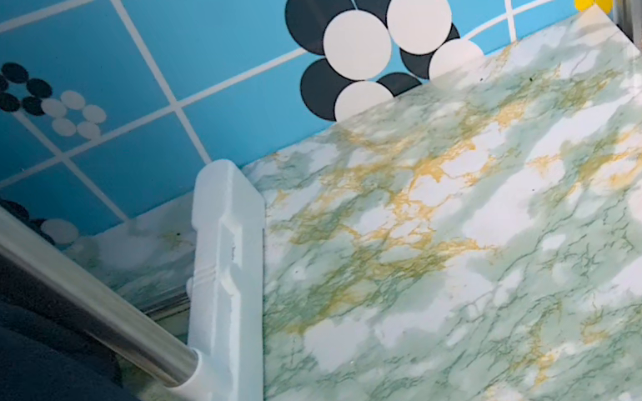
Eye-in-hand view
please estimate depth for the spot at <130, 55>
In inches, please. Answer in JSON.
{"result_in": 19.9}
depth of the spot at <7, 197>
In inches, please. Answer in JSON.
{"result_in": 21.8}
What is the depth value of the spot at <133, 103> in inches? Answer in JSON.
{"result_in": 20.7}
Quick one: depth of the spot at <63, 152> in inches? Answer in JSON.
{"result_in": 21.3}
Estimate how far from the lens the spot at <85, 133> is. In inches, please. Answer in JSON.
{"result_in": 21.0}
Q: distance between the spot at <63, 152> and the spot at <213, 112> in inches? Answer in JSON.
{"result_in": 4.4}
Estimate the true distance between the spot at <7, 197> and the spot at <133, 103>. In inches, please. Answer in JSON.
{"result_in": 4.8}
